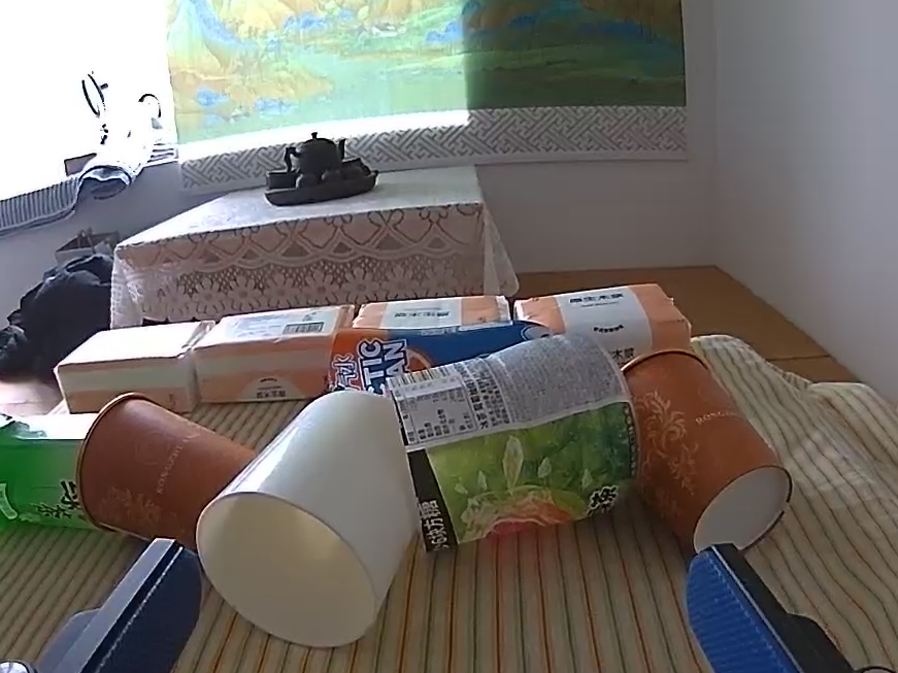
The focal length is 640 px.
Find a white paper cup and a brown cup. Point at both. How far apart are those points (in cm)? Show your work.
White paper cup: at (303, 544), depth ≈ 20.8 cm
Brown cup: at (709, 474), depth ≈ 23.8 cm
Difference across the image ≈ 15.6 cm
Depth difference = 23.8 − 20.8 = 3.0 cm
Distance = √(difference across the image² + depth difference²) = √(15.6² + 3.0²) = 15.9 cm
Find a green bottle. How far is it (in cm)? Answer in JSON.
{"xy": [0, 470], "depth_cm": 27.6}
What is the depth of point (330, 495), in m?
0.215
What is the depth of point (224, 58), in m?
1.570
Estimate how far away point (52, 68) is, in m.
1.902
